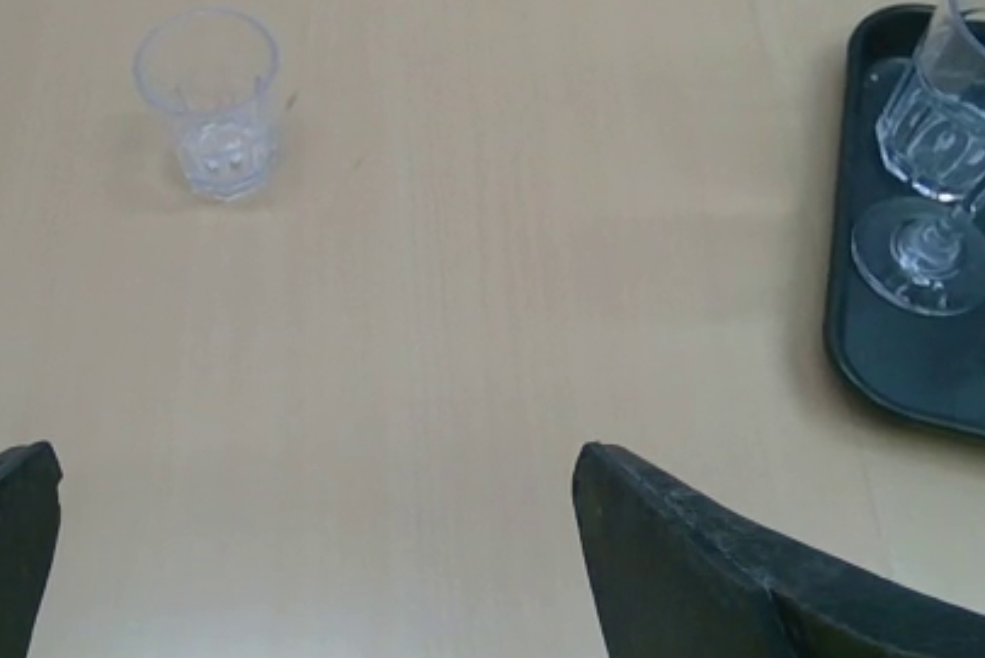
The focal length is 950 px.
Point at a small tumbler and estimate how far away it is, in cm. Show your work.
Pixel: (209, 64)
Edge pixels: (206, 8), (206, 195)
Span in the image = 195 − 8 = 187 px
Actual span ≈ 9.2 cm
Depth = focal length × actual span / span in the image = 950 × 9.2 / 187 = 46.7 cm
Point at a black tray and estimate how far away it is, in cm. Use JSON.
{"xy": [925, 367], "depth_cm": 41.6}
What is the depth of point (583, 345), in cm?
42.7
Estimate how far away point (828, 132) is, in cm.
47.7
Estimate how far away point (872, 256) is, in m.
0.440
